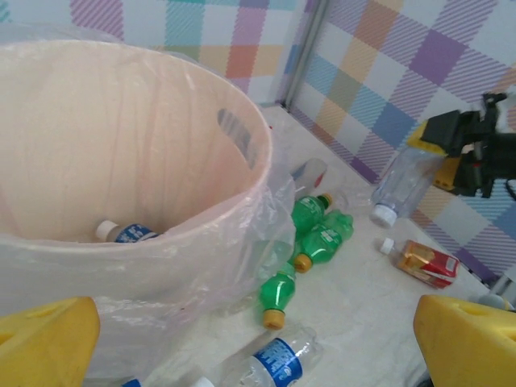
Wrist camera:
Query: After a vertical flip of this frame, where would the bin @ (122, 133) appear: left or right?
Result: Left
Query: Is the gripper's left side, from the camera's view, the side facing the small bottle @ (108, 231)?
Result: Yes
